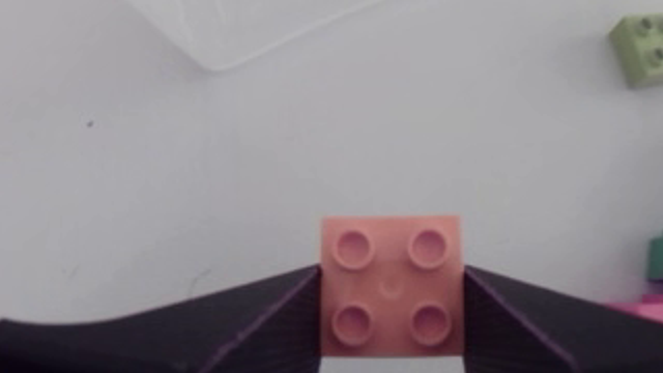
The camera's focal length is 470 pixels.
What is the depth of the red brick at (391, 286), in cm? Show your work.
Physical size ≈ 3.1 cm
Opposite edges: (391, 216), (391, 357)
Size in pixels = 357 − 216 = 141 px
Distance from the camera = focal length × physical size / size in pixels = 470 × 3.1 / 141 = 10.3 cm
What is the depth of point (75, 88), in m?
0.196
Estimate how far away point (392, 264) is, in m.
0.098
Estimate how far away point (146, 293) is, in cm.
17.2
